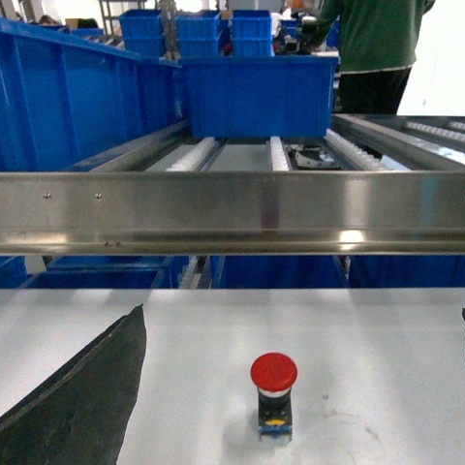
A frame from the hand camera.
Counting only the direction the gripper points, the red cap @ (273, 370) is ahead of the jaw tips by 0.146 metres.
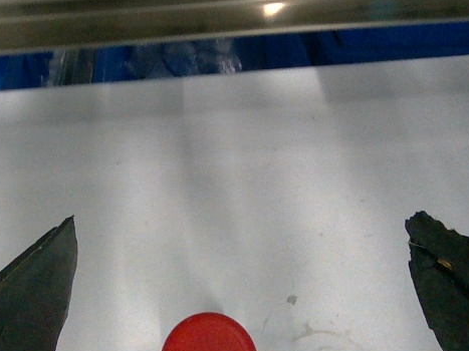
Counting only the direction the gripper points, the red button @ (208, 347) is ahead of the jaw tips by 0.022 metres.
